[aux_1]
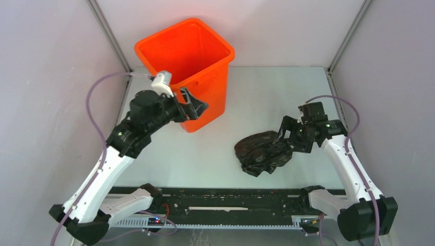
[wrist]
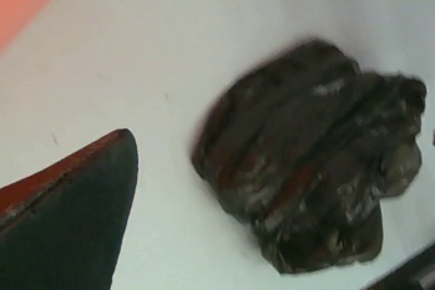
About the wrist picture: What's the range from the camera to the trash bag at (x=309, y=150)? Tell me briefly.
From where the picture was taken, the trash bag at (x=309, y=150) is about 49.6 centimeters away.

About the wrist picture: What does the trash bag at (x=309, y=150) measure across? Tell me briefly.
The real width of the trash bag at (x=309, y=150) is roughly 20.2 centimeters.

